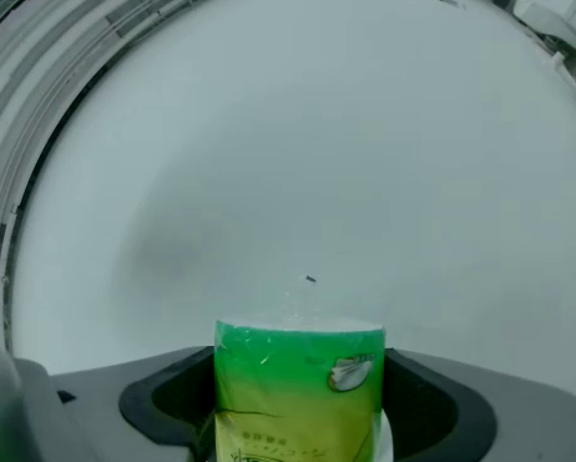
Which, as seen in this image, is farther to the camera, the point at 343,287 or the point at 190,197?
the point at 190,197

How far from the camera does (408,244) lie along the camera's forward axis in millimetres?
148

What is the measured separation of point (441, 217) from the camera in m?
0.146

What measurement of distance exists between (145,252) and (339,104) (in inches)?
11.35

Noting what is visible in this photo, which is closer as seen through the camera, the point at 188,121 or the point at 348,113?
the point at 348,113

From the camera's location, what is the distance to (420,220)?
150 millimetres

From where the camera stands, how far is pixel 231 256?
179 mm

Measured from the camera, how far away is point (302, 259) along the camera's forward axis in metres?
0.164

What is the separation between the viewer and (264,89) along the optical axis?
0.224 metres

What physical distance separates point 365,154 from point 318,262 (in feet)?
0.383

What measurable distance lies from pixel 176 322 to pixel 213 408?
0.152m

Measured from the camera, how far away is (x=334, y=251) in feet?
0.524

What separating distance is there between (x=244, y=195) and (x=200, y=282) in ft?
0.327

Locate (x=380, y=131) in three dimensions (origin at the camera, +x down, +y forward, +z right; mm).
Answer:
(-107, 177, 95)

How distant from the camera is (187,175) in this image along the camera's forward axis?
21.4 centimetres

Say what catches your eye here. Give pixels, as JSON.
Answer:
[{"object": "roll", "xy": [299, 435]}]

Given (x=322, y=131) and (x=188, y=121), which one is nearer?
(x=322, y=131)

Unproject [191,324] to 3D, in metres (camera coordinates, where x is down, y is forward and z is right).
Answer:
(0.094, 0.171, -0.103)
